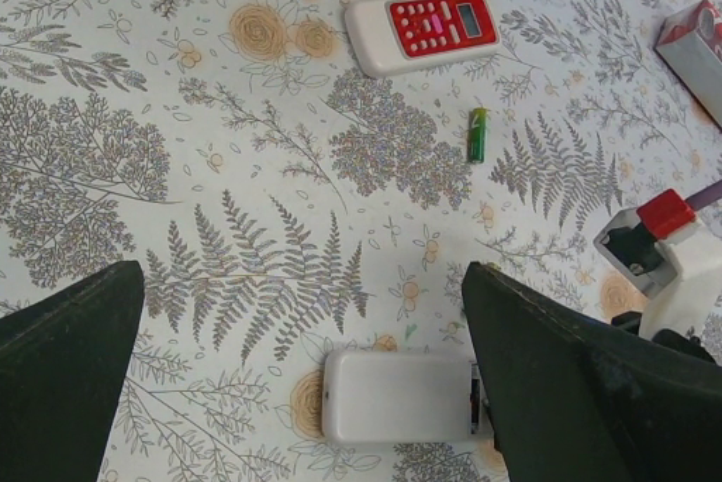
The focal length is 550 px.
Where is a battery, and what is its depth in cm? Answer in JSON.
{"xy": [480, 114], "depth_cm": 42.0}
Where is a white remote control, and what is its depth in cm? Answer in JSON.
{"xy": [399, 35], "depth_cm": 38.7}
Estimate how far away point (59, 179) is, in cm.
29.0
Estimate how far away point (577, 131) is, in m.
0.478
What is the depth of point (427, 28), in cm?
39.9
